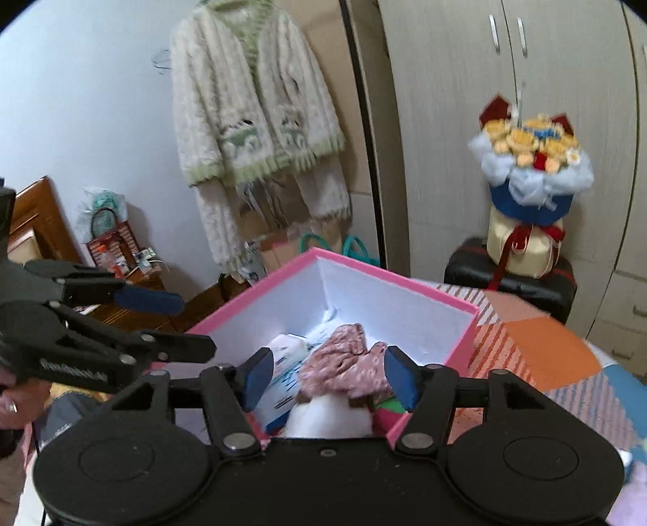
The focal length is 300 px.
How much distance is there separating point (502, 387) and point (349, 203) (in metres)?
1.212

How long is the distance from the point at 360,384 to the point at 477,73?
79.4 centimetres

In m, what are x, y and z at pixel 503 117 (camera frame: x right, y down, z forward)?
(0.372, -0.351, 0.484)

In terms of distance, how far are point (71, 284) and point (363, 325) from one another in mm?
309

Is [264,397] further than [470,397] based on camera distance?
Yes

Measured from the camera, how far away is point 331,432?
20.3cm

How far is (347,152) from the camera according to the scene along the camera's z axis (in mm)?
1089

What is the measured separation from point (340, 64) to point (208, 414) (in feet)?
3.732

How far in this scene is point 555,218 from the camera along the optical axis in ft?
1.565

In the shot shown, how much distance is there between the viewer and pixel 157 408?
0.061m

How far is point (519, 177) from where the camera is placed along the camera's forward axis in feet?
1.432

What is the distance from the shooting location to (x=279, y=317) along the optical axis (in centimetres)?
34.7

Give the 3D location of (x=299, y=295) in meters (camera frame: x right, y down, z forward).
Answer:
(-0.033, 0.014, 0.359)

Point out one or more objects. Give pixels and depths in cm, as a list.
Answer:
- black case (514, 283): 60.5 cm

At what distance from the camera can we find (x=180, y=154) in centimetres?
75.8

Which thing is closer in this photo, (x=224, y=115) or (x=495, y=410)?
(x=495, y=410)

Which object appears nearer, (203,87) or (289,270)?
(289,270)

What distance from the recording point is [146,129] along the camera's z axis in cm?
106.0
